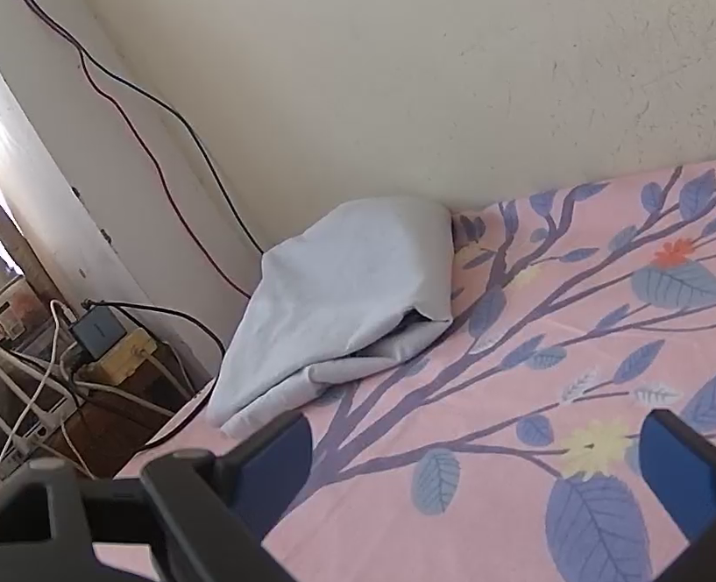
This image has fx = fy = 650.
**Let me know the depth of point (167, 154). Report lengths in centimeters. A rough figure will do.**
In camera coordinates, point (167, 154) has a depth of 67 cm.

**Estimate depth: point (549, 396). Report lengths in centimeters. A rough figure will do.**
From the viewpoint of this photo, point (549, 396) is 25 cm away.

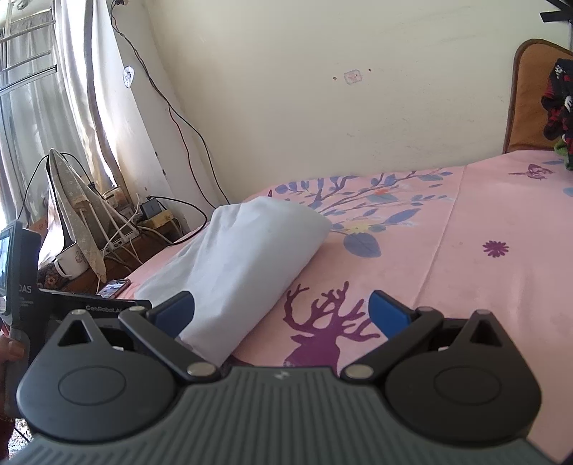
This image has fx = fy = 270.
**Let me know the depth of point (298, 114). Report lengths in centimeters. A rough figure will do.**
In camera coordinates, point (298, 114) has a depth of 47 cm.

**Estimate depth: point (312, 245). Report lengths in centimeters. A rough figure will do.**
From the viewpoint of this photo, point (312, 245) is 26 cm away.

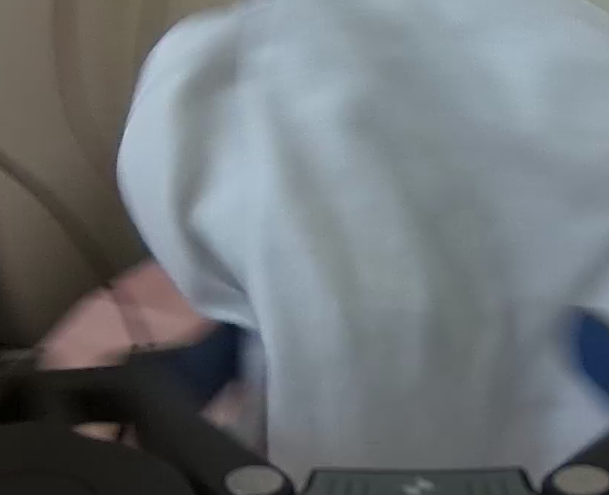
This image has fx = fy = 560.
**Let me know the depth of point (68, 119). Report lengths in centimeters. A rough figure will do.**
In camera coordinates, point (68, 119) has a depth of 41 cm.

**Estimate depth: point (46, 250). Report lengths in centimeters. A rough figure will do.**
From the viewpoint of this photo, point (46, 250) is 45 cm away.

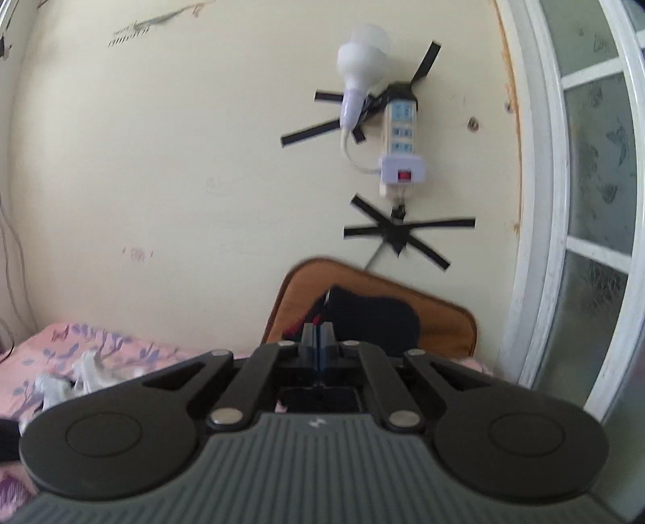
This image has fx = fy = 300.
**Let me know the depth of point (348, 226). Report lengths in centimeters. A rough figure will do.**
In camera coordinates, point (348, 226) has a depth of 48 cm.

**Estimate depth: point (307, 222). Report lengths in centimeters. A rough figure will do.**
From the viewpoint of this photo, point (307, 222) is 49 cm away.

